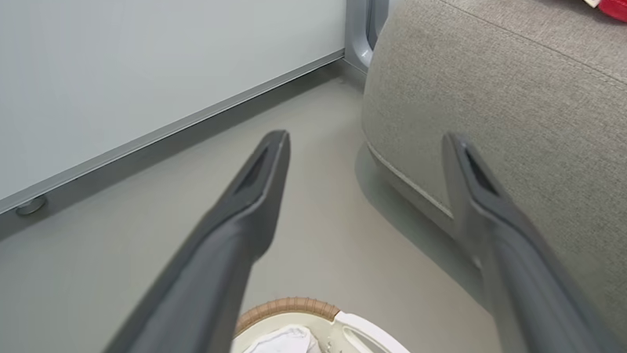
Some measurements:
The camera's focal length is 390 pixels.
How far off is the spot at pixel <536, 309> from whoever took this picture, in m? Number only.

0.062

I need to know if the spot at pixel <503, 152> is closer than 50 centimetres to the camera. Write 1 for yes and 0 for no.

1

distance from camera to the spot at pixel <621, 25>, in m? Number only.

0.269

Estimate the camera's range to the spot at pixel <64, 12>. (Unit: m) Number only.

0.400

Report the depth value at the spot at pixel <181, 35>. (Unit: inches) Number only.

19.7

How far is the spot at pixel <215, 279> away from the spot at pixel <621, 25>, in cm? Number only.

35.9

